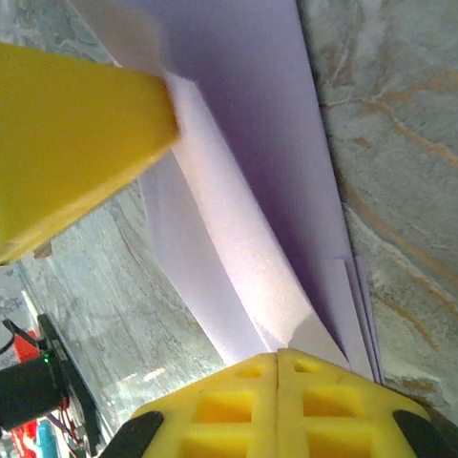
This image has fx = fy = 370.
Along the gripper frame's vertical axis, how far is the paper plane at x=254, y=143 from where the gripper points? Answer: 5.4 centimetres up.
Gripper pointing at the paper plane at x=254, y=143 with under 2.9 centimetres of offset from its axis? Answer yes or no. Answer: No.
